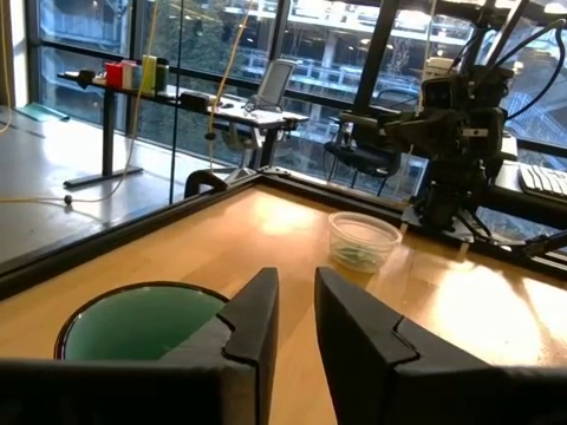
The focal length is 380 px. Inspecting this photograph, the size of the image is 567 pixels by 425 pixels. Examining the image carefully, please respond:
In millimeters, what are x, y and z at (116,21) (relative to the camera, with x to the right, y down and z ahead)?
(-1599, -1825, 3527)

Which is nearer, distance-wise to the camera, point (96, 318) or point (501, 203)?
point (96, 318)

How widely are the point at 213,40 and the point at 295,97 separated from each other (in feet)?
2.84

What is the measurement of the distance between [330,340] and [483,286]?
56.7cm

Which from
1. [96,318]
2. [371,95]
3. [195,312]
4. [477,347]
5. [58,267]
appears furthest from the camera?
[371,95]

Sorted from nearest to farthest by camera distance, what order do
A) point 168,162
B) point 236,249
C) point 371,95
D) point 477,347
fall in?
1. point 477,347
2. point 236,249
3. point 371,95
4. point 168,162

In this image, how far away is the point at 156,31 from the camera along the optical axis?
333.0 cm

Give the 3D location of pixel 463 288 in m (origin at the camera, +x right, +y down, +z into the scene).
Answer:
(0.252, 0.107, 0.557)

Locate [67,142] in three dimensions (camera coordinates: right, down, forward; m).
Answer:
(-2.065, -0.675, 3.492)

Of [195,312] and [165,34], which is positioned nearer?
[195,312]

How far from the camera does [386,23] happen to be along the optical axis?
3.415ft

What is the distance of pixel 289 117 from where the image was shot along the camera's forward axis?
218.9 centimetres

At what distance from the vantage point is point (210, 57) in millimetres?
3268

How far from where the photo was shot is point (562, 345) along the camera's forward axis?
472 mm

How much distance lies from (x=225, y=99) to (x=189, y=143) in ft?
3.90

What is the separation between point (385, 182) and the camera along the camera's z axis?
269.1cm

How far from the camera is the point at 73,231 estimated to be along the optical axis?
2030mm

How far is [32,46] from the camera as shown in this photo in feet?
12.76

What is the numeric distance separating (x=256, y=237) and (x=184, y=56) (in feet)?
10.58

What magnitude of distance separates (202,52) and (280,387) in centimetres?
341.8

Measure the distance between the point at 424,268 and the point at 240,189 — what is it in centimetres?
35.4

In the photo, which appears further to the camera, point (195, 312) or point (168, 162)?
point (168, 162)

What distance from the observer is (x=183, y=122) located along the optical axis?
326.1 cm
